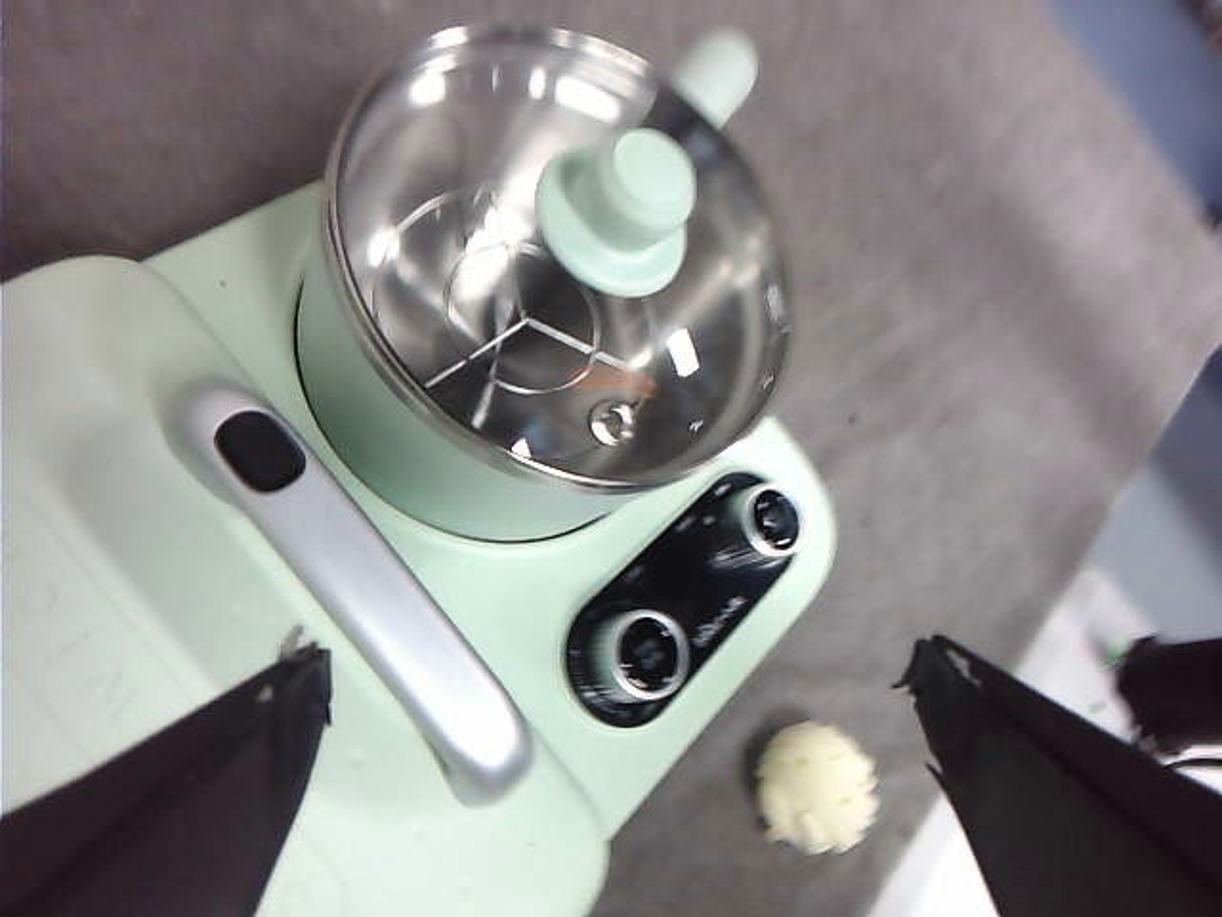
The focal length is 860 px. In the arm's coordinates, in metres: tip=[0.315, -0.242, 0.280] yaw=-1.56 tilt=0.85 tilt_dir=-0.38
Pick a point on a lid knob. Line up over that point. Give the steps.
Lid knob: pixel (613, 199)
Going straight down, the gripper lands at: (436, 748)
Offset right in the picture ≈ 0.022 m
Offset up in the picture ≈ 0.138 m
Picture right, in the arm's axes = (cos(yaw), sin(yaw)) = (cos(-1.56), sin(-1.56)) = (0.011, -1.000)
Picture up, in the arm's axes = (-sin(yaw), cos(yaw)) = (1.000, 0.011)
Move = offset right * picture right + offset up * picture up = 0.022 * (0.011, -1.000) + 0.138 * (1.000, 0.011) = (0.138, -0.020) m
Goal = tip + move = (0.315, -0.242) + (0.138, -0.020) = (0.453, -0.262) m
Length of the move = sqrt(0.138^2 + (-0.020)^2) = 0.139 m
Already lined up (within 0.02 m)? 0.139 >= 0.02, so no
